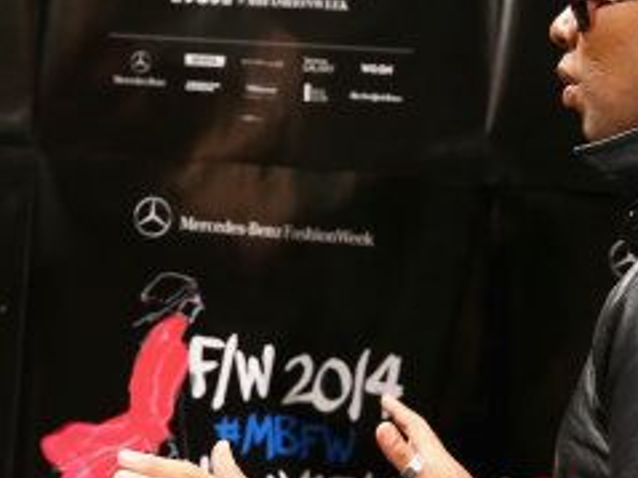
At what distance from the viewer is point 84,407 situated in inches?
117

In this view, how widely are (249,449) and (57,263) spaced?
1.58ft

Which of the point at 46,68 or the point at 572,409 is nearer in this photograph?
the point at 572,409

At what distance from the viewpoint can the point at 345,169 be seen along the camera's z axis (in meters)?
2.82

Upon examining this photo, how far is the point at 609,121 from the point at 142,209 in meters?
1.40

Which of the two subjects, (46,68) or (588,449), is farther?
(46,68)

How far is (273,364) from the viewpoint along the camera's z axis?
286 centimetres

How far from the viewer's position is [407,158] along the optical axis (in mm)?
2788

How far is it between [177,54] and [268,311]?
18.7 inches

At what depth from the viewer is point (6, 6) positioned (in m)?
2.99

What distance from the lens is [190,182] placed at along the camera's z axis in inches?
114

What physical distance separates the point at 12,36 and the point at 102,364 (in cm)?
62

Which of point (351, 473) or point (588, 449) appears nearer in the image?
point (588, 449)

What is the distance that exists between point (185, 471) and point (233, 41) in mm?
1477

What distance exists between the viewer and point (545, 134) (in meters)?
2.73

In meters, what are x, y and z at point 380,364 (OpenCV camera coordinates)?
(0.10, 0.21, 2.80)

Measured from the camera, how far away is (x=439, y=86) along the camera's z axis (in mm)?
2772

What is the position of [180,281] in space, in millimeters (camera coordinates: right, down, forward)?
(-242, 75, 2899)

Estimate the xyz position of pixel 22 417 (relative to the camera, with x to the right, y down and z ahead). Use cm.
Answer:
(-54, 33, 300)

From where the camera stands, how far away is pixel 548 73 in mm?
2720

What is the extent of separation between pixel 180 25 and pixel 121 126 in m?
0.21
